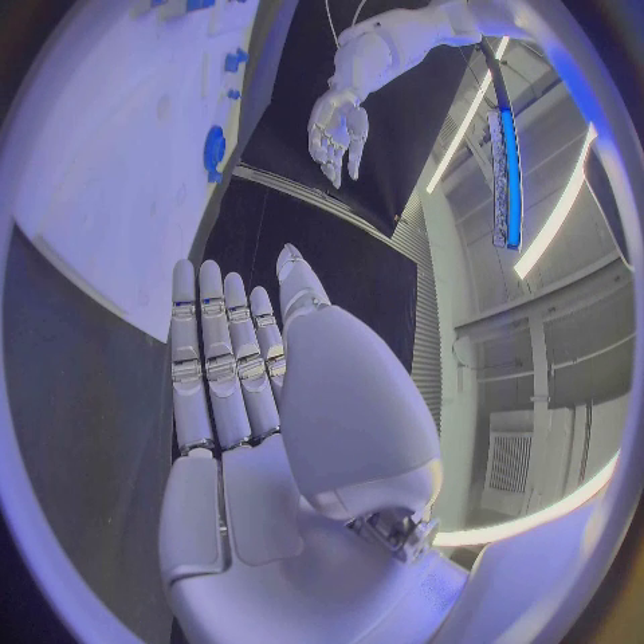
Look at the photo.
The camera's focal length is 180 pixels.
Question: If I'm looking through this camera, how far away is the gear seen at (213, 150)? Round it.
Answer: It's about 21 centimetres away.

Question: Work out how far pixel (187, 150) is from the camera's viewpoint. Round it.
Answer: Roughly 16 centimetres from the viewpoint.

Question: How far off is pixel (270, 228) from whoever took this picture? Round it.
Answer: About 84 centimetres from the camera.

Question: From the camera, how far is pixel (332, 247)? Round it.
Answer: 99 centimetres.

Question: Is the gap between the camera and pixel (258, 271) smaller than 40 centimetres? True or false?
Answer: false

